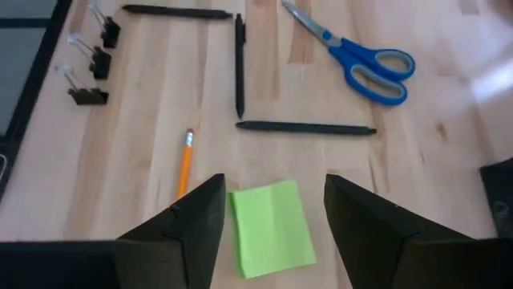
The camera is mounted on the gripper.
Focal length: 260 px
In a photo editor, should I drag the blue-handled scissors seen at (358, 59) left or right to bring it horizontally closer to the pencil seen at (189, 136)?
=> Left.
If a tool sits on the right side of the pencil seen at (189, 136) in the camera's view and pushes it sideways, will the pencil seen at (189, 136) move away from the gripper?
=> Yes.
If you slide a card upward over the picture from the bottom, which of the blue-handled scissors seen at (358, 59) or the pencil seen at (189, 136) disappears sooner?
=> The pencil.
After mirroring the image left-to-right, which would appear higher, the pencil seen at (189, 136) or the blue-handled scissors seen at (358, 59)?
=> The blue-handled scissors.
